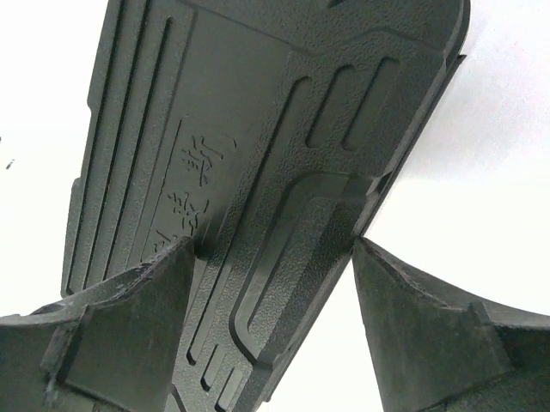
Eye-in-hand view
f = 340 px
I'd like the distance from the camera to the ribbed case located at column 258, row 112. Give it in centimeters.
approximately 12.2 centimeters
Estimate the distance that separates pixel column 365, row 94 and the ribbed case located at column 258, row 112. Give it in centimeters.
approximately 3.8 centimeters
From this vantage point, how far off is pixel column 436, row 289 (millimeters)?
approximately 88 millimeters
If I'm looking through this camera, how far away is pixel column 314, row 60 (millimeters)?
approximately 111 millimeters
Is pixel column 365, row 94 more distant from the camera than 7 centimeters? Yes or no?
yes
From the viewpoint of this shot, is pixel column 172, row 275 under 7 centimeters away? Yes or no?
no
